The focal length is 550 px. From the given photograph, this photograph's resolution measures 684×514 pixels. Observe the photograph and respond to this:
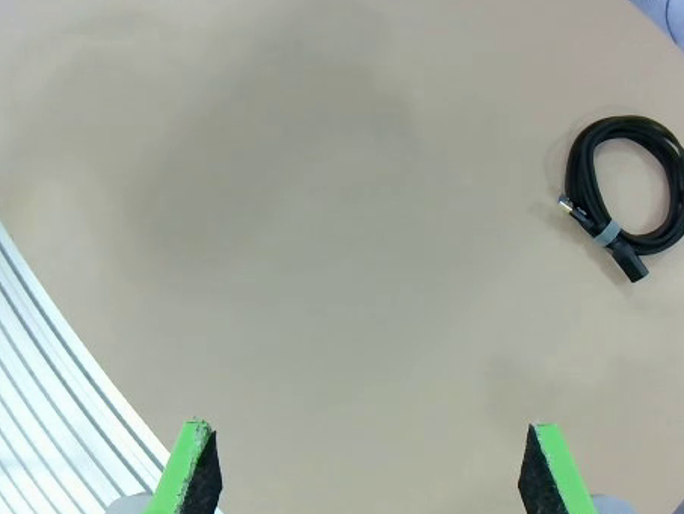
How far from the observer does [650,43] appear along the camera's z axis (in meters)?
0.450

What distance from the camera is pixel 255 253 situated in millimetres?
428

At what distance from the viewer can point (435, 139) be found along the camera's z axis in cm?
43.9

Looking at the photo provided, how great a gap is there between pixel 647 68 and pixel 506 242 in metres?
0.236

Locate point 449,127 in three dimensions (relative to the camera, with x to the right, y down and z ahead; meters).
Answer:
(0.088, -0.108, 0.440)

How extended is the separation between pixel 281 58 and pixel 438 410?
1.065ft

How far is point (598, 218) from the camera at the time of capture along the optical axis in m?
0.401

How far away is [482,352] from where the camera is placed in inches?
15.91

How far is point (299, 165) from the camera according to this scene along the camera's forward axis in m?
0.440

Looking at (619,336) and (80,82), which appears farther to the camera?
(80,82)

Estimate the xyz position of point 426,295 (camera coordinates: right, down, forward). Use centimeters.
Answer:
(6.5, 2.9, 41.5)

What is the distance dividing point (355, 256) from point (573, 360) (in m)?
0.191

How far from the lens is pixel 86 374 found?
56.2 centimetres

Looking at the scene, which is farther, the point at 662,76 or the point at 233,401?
the point at 662,76

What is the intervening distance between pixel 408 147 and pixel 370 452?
0.244m

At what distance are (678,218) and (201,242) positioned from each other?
1.306ft

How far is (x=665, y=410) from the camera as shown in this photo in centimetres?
38.5

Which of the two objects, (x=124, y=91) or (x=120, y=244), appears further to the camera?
(x=124, y=91)

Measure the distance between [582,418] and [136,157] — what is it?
431 mm

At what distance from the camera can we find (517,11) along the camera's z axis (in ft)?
1.511

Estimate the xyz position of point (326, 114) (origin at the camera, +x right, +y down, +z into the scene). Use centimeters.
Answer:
(-1.3, -12.0, 44.8)
